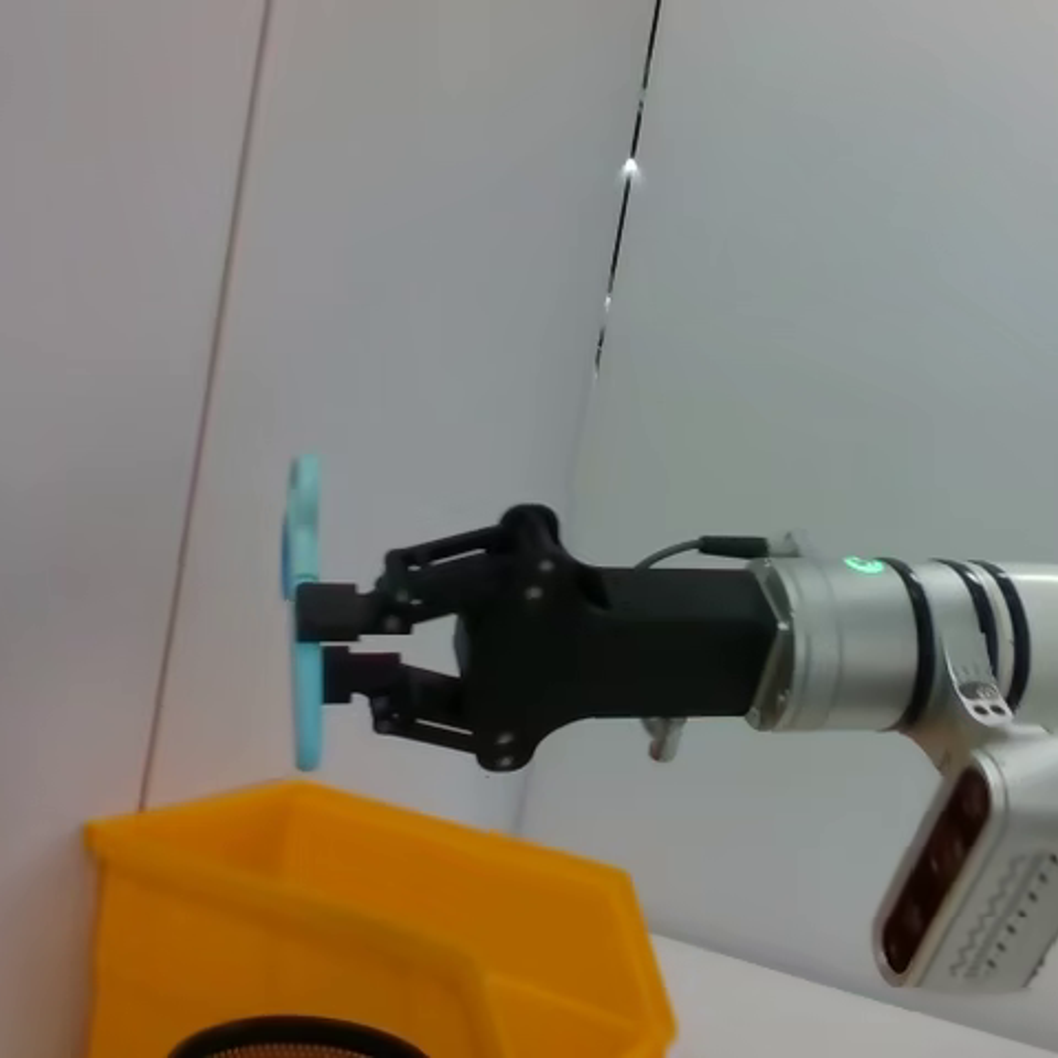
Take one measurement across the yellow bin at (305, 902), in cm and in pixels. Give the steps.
Real size: about 22.5 cm
Opposite edges: (98, 920), (642, 920)
Size in pixels = 642 - 98 = 544 px
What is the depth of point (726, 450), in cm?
90.8
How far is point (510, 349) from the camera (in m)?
0.81
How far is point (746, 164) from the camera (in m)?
0.90
